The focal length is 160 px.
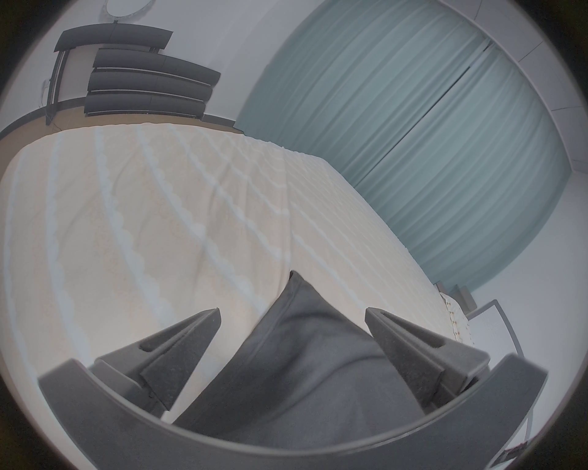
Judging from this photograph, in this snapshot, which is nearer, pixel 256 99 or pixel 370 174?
pixel 370 174

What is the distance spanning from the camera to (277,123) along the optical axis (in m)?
1.50

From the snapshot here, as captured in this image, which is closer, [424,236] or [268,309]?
[268,309]

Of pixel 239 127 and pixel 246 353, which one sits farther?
pixel 239 127

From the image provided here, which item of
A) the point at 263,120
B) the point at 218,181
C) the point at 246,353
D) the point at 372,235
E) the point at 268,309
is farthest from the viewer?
the point at 263,120

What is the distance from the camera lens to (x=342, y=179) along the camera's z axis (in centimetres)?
103.5

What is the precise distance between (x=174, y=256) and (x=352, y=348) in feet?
0.79

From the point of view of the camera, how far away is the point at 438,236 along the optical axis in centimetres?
111.6

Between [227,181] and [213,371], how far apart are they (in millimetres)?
266

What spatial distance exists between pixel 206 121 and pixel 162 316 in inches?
84.38

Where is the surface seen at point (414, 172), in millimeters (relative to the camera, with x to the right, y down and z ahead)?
(1014, -526, 1064)

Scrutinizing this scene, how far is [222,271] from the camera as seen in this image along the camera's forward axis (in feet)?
0.52

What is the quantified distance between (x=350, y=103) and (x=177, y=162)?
1.56 metres

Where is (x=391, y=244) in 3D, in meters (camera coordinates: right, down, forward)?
(0.509, 0.045, 0.739)

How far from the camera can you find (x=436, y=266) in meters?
1.20

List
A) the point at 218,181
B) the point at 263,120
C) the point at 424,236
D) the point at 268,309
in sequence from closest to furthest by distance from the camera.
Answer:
the point at 268,309 → the point at 218,181 → the point at 424,236 → the point at 263,120

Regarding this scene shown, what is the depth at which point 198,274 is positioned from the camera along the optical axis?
139 mm

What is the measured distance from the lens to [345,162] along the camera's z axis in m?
1.32

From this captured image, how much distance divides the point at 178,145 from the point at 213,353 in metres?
0.33

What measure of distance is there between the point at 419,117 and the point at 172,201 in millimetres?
1671

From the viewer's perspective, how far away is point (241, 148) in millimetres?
373

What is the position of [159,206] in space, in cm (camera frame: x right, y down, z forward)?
(-15.8, -3.5, 15.2)

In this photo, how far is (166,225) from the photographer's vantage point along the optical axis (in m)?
0.15
